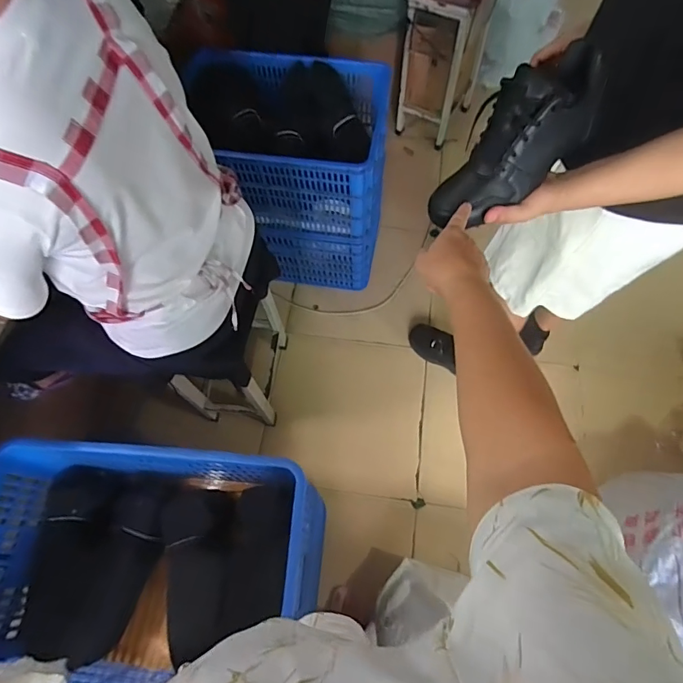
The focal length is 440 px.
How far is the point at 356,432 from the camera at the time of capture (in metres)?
1.490

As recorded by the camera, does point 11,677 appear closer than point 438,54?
Yes

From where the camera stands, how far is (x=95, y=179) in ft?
1.684

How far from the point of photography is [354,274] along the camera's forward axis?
1.485 metres

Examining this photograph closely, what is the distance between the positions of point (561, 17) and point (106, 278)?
208.6cm

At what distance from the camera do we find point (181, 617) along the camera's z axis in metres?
0.814

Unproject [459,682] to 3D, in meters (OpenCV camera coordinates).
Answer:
(0.057, 0.165, 0.213)

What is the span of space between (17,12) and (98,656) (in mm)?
1001

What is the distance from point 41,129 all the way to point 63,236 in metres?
0.119

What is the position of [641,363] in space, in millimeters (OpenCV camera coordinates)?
(941, 68, 1387)

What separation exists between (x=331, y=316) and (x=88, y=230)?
106.4 cm

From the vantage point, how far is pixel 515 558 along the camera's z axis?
0.822 ft

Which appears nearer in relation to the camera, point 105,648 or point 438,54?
point 105,648

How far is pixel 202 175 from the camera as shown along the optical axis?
0.680 metres

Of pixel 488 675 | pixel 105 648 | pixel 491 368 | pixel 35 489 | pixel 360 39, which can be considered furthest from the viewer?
pixel 360 39

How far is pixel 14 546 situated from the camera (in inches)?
34.40

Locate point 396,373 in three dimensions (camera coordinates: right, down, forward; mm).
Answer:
(186, 110, 1495)

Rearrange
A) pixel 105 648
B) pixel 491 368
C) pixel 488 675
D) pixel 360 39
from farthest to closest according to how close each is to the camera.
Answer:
pixel 360 39
pixel 105 648
pixel 491 368
pixel 488 675

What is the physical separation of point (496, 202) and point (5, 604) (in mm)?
1138

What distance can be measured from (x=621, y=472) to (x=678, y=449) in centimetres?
16.2

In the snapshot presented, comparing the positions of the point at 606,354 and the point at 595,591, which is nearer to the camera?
the point at 595,591

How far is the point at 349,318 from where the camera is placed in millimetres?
1551

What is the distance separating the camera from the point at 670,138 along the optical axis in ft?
1.821
